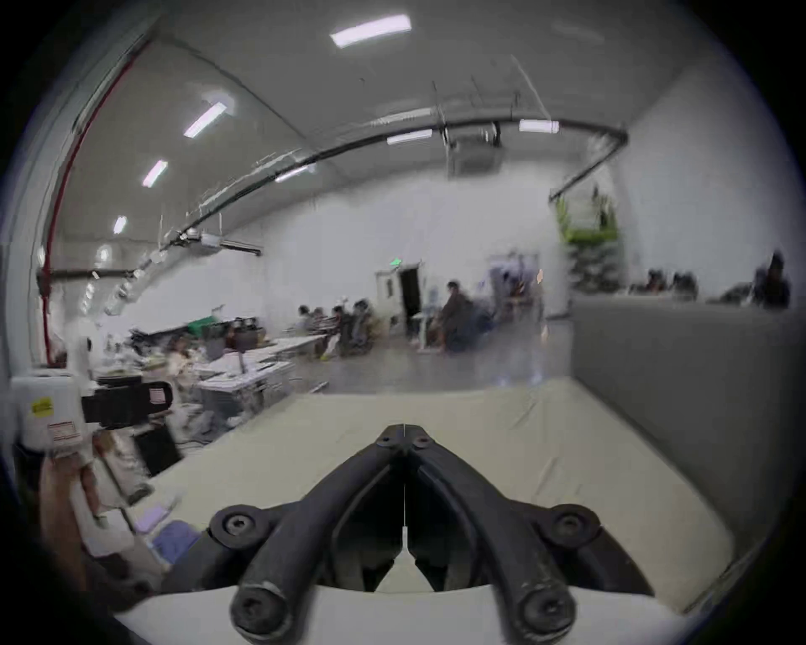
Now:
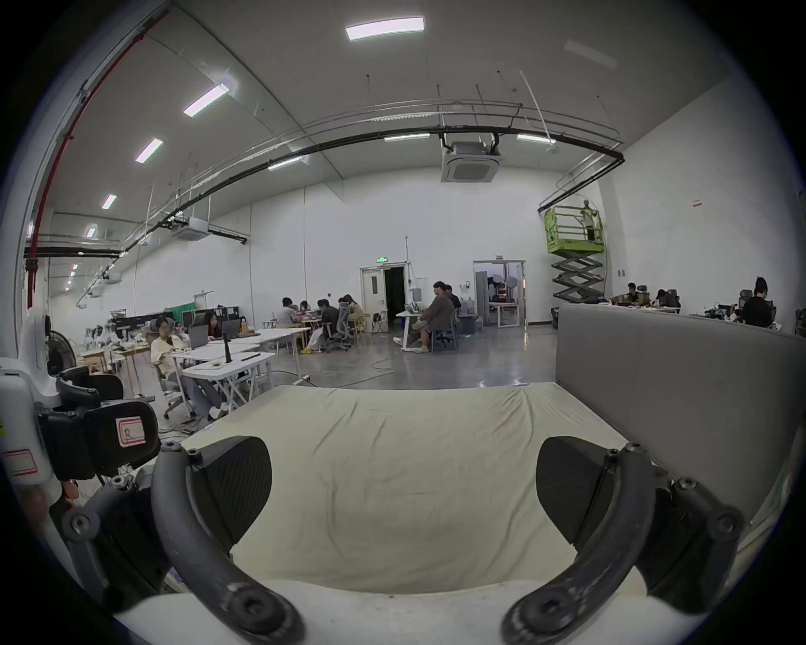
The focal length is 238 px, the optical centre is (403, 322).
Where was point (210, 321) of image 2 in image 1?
[226, 334]
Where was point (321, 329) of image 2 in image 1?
[337, 335]
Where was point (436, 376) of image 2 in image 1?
[454, 375]
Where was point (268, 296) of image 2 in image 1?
[284, 305]
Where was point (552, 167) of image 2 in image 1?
[560, 154]
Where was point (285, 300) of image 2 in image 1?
[301, 308]
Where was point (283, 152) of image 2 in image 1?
[288, 163]
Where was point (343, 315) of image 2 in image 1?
[359, 320]
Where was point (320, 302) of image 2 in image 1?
[336, 309]
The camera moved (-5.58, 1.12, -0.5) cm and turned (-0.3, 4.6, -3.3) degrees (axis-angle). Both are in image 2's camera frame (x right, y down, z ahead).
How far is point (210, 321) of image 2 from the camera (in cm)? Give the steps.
Match in image 1: (226, 334)
Lens distortion: too large to triangulate
Estimated depth ≈ 248.7 cm
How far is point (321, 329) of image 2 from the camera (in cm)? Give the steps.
Match in image 1: (337, 335)
Lens distortion: small
With the camera's turn undone = (337, 335) rotated by (0.3, -4.6, 3.3) degrees = (315, 330)
Parallax in x = 315 − 321 = -6 px, too small to triangulate
Estimated depth ≈ 493.1 cm
